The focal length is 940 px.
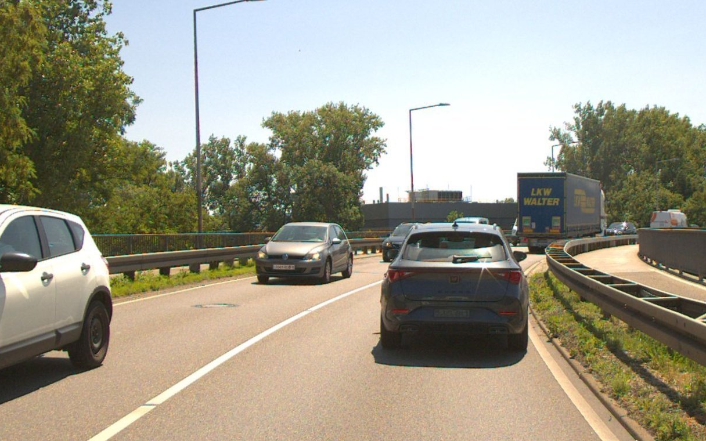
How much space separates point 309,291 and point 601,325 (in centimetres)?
979

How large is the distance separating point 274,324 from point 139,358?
11.6ft

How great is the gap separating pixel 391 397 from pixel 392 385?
54 cm

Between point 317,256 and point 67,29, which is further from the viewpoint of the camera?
point 67,29

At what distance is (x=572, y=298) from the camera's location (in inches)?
571

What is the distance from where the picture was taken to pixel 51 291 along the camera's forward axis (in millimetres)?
8499

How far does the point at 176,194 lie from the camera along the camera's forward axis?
3247 centimetres

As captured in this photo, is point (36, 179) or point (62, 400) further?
point (36, 179)

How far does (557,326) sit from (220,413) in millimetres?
5849

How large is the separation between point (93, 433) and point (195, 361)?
3323 mm

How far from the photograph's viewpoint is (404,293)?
9.95 m

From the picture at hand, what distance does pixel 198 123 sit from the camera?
107 feet

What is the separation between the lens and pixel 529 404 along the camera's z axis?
7676mm

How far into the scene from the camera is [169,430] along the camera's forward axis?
679 cm

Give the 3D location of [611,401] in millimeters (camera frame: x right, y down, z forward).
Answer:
(2113, 1409, 7577)

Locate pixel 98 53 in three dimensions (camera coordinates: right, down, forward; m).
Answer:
(-6.45, -4.04, 24.08)

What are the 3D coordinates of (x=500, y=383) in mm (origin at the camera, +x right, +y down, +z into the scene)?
(1381, 1454, 8719)

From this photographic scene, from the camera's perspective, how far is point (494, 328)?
9.80m

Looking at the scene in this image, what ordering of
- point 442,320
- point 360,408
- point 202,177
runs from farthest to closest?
point 202,177 > point 442,320 > point 360,408

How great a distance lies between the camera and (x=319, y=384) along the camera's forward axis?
8603 mm

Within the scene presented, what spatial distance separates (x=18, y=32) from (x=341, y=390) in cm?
1240

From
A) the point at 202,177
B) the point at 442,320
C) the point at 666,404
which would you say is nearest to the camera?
the point at 666,404
